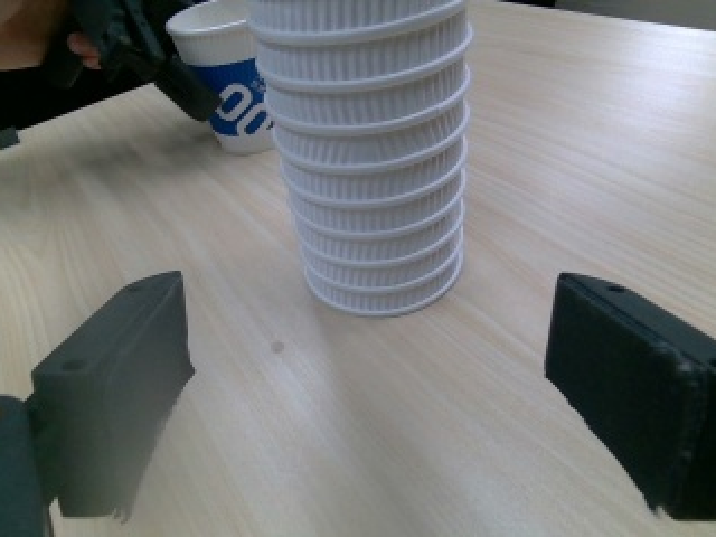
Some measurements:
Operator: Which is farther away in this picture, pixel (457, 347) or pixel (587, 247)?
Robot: Pixel (587, 247).
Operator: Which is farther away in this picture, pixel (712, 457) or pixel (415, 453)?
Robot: Pixel (415, 453).
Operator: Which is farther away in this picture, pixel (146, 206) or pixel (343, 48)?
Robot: Pixel (146, 206).
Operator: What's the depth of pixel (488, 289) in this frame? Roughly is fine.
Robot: 226 mm.
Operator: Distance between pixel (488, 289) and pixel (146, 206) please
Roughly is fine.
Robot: 223 mm.
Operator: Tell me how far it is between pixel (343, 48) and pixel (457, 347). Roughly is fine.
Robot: 123 mm.
